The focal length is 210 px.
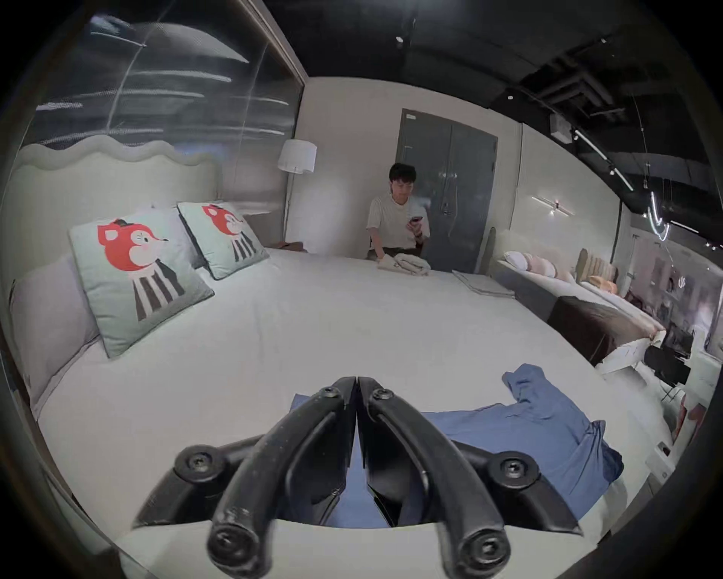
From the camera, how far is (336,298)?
2.408 feet

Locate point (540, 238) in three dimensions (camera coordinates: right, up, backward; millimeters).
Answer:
(2912, 837, -2641)

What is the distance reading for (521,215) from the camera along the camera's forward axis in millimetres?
2553

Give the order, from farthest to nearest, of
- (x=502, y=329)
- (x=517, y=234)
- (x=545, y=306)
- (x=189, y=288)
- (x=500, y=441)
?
(x=517, y=234) → (x=545, y=306) → (x=502, y=329) → (x=189, y=288) → (x=500, y=441)

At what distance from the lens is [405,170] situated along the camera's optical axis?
136.3 cm

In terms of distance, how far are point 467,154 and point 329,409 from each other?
328.5 cm

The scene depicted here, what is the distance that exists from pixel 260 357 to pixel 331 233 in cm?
253.3

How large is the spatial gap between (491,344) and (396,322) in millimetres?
311

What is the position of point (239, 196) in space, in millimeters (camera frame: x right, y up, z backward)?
(-1058, 800, -1544)

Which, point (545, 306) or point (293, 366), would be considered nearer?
point (293, 366)

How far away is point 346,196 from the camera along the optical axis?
2.606 m

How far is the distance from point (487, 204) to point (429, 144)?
1165mm

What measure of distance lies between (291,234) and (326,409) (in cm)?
297.3

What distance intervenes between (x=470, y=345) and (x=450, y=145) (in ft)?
9.419

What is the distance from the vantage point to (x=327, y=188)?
2566 mm

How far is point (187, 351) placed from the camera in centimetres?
36.5

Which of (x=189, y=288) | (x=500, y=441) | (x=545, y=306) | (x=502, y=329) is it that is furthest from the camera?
(x=545, y=306)

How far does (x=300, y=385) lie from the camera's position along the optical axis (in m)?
0.365

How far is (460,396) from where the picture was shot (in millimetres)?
375

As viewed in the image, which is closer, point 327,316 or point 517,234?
point 327,316

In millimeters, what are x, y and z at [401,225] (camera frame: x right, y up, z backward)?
(307, 497, -1619)

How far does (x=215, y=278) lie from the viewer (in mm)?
734

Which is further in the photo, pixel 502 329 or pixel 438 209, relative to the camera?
pixel 438 209
